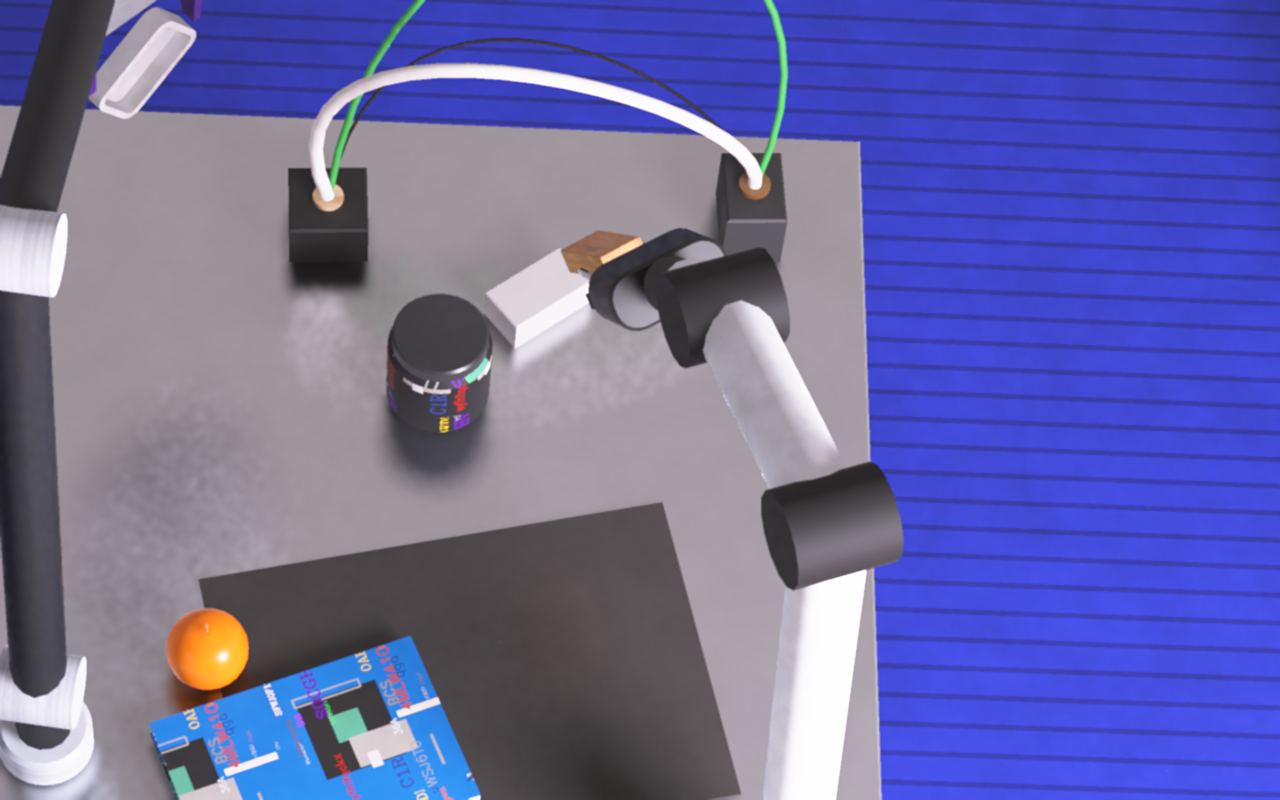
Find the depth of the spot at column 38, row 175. 2.83 meters.
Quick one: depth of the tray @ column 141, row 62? 3.33 meters.
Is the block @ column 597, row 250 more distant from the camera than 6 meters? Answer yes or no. No.
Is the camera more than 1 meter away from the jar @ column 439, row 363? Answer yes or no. Yes.
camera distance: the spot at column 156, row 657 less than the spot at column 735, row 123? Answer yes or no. Yes.
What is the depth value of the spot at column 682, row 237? 3.09 meters.
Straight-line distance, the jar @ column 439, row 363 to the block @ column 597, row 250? 0.26 meters.
